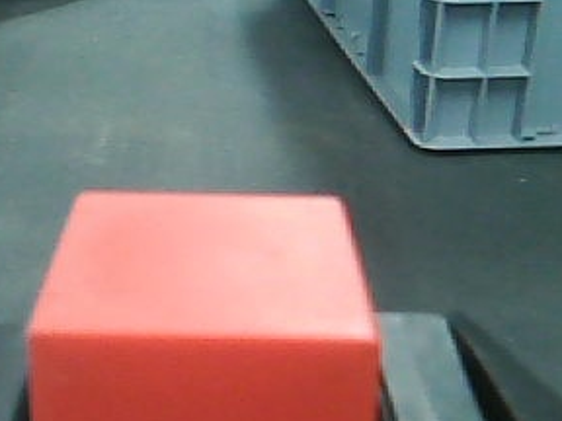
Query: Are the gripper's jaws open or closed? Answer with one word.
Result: Open
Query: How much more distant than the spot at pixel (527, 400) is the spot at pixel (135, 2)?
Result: 118cm
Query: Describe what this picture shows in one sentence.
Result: A close-up from a gripper's camera shows a red block at the gripper, above a dark grey surface with part of a blue-grey plastic bin in the upper right.
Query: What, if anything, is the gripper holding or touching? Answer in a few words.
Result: A red block
